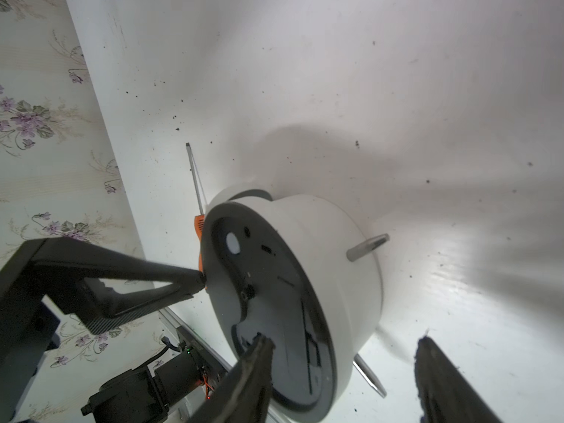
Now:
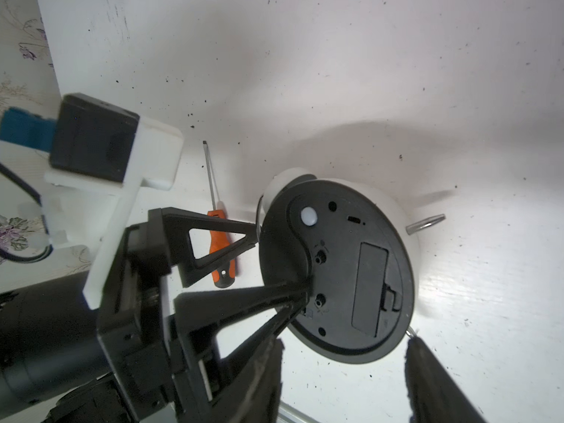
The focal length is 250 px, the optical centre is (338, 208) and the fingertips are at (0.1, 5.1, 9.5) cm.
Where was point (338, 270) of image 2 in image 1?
[267, 307]
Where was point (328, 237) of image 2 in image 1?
[252, 267]
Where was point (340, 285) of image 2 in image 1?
[271, 325]
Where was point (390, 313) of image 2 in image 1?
[317, 369]
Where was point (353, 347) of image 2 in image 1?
[296, 401]
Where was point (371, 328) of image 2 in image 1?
[305, 382]
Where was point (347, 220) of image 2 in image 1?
[261, 249]
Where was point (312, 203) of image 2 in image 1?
[232, 228]
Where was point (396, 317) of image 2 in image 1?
[321, 376]
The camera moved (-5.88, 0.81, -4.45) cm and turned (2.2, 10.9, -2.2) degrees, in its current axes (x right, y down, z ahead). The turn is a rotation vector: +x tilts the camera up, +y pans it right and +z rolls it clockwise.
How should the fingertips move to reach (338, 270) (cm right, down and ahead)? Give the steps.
Same point in image 1: (267, 307)
Lens distortion: small
Corrected for the turn = (267, 307) rotated by (-2.2, -10.9, 2.2) degrees = (206, 323)
Disparity in x = 206 - 338 = -132 px
Pixels from centre = 206 - 338 = -132 px
Depth = (focal length * move right - pixels from centre * move ahead) / disparity = (250 * (-5.88) - (-132) * (-4.45)) / (-132) = (-1470 - 587.4) / (-132) = -2057.4 / (-132) = 15.6 cm
Right of the camera ≈ 0.0 cm
Down from the camera ≈ 3.6 cm
From the fingertips = (right, down, depth) - fingertips = (0.0, 3.6, 15.6) - (0.1, 5.1, 9.5) = (-0.1, -1.5, 6.1) cm
If I closed now, would that point be between the fingertips? no
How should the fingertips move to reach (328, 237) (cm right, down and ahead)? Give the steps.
Same point in image 1: (252, 267)
Lens distortion: small
Corrected for the turn = (252, 267) rotated by (-2.2, -10.9, 2.2) degrees = (190, 279)
Disparity in x = 190 - 328 = -138 px
Pixels from centre = 190 - 338 = -148 px
Depth = (focal length * move right - pixels from centre * move ahead) / disparity = (250 * (-5.88) - (-148) * (-4.45)) / (-138) = (-1470 - 658.6) / (-138) = -2128.6 / (-138) = 15.4 cm
Right of the camera = (x - centre x) * depth / focal length = (328 - 338) * 15.4 / 250 = -0.6 cm
Down from the camera = (y - centre y) * depth / focal length = (237 - 208) * 15.4 / 250 = 1.8 cm
From the fingertips = (right, down, depth) - fingertips = (-0.6, 1.8, 15.4) - (0.1, 5.1, 9.5) = (-0.7, -3.3, 5.9) cm
If I closed now, would that point be between the fingertips? no
